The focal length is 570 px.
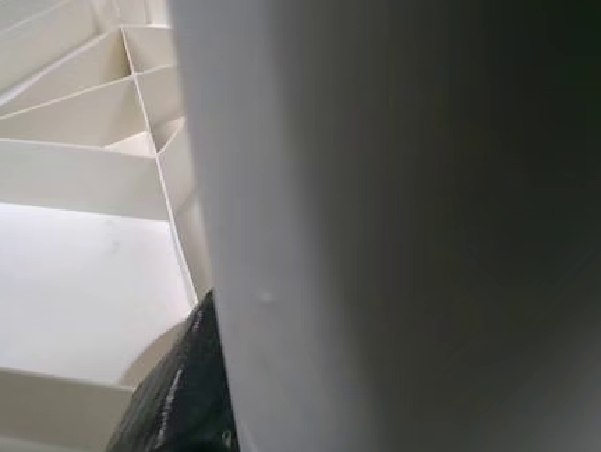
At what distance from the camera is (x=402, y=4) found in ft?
0.141

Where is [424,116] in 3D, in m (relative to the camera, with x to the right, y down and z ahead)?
(0.010, -0.009, 0.046)

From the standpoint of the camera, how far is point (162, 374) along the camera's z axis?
66mm

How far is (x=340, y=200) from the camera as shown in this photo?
2.02 inches

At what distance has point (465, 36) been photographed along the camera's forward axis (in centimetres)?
4.3

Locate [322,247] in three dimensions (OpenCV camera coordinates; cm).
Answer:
(0.2, 0.2, 5.4)

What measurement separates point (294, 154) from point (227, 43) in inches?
0.44

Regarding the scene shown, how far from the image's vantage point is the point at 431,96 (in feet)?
0.148

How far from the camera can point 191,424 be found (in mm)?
61

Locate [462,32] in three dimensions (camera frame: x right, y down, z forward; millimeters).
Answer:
(13, -15, 43)

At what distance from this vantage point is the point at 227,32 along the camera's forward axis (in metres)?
0.049

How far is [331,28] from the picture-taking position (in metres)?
0.046

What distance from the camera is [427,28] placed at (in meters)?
0.043
